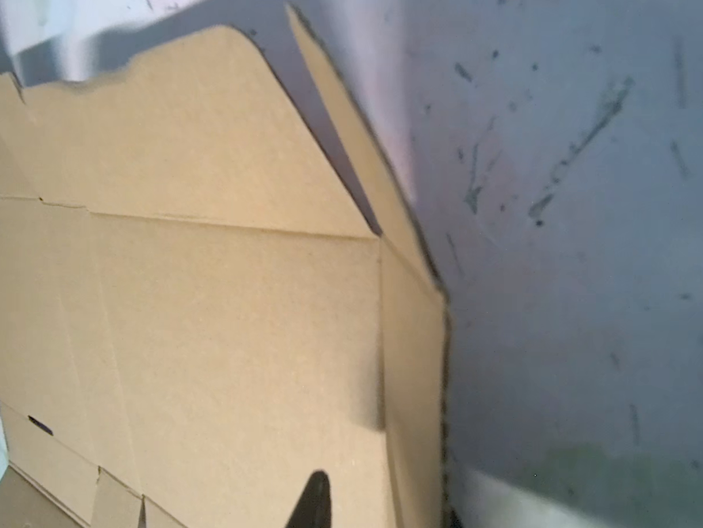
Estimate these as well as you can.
Input: How far vertically does the box near (162, 286) sit from the gripper's forward line, in the gripper's own frame? [millimeters] A rough figure will do. Digits only. Positive means up.
Output: 15
Input: How far ahead, along the approach direction, is the box near (162, 286) from the gripper fingers? [millimeters] A rough figure will do. Digits only.
Output: 68
Input: Left or right of the claw is the box near (162, 286)?
Output: left
